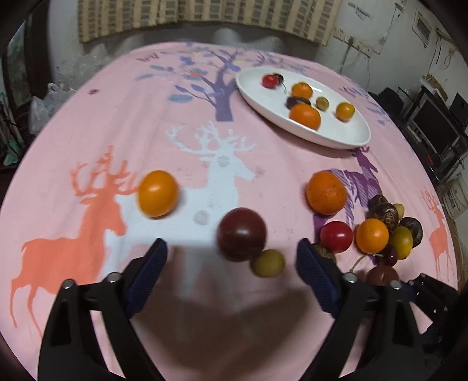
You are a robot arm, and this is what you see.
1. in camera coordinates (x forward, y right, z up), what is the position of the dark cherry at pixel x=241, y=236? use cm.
(11.5, 0.6, -2.8)
